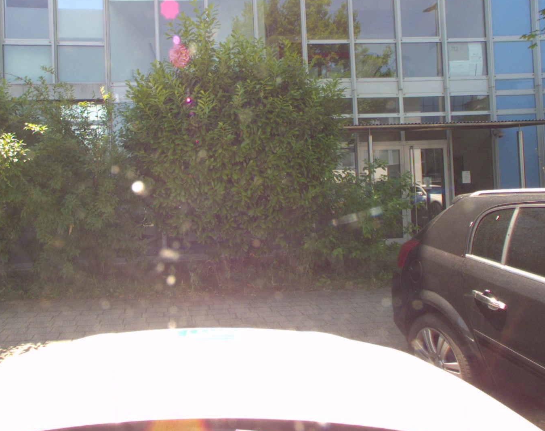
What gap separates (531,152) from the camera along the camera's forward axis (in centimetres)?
1122

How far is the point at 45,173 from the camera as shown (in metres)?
4.38

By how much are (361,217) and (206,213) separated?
216 centimetres

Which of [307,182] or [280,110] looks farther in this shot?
[307,182]

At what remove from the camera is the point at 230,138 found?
4.87m

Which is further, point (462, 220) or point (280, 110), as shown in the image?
point (280, 110)

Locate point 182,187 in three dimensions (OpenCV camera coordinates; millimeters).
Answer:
(-1249, -370, 5191)

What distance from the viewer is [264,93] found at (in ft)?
16.7

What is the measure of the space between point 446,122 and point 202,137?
7.73 m

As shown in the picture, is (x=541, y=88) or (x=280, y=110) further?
(x=541, y=88)

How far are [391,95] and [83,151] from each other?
7.84 m

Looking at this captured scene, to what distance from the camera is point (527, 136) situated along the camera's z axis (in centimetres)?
1119

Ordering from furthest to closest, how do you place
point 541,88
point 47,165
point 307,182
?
point 541,88 > point 307,182 > point 47,165

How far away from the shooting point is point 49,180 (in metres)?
4.69

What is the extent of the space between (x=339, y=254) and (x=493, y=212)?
3.53 meters

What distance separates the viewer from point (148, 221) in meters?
5.24

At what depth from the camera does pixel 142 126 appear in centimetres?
526

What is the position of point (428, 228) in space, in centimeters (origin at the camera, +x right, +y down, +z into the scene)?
(107, 8, 304)

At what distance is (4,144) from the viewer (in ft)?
12.6

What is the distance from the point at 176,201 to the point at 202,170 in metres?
0.64

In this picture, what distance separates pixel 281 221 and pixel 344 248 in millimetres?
1056

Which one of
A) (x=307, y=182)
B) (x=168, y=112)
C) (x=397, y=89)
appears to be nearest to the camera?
(x=168, y=112)

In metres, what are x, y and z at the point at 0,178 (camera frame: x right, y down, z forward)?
(-3.25, -0.42, 4.16)
